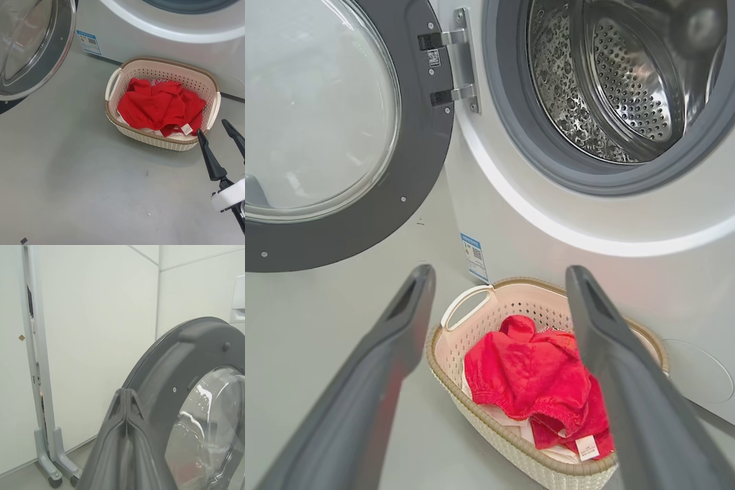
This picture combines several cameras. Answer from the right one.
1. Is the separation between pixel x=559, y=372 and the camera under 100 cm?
Yes
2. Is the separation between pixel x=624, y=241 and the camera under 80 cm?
Yes
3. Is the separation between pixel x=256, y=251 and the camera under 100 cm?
Yes
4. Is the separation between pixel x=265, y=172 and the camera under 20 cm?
No
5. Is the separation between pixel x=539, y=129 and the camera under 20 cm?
No
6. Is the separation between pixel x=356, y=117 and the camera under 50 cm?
Yes
